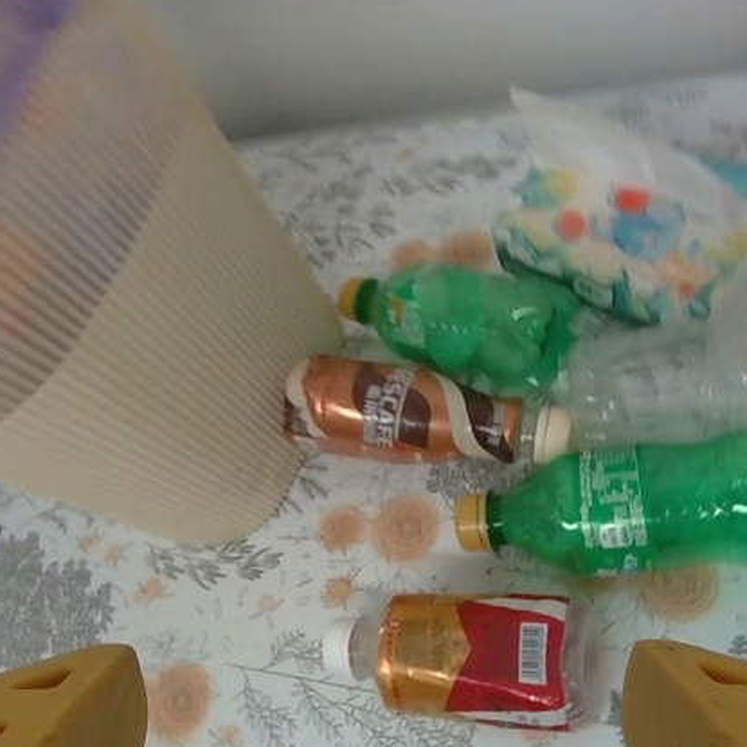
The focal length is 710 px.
**Question:** If I draw an arrow from the cap at (472, 530) to the gripper, does it point right or left?
**Answer:** Left

**Question:** Suppose a hand presses on the camera-view right side of the cap at (472, 530) and shoves it sideways; will the cap at (472, 530) go toward the gripper or away from the gripper?
**Answer:** Toward the gripper

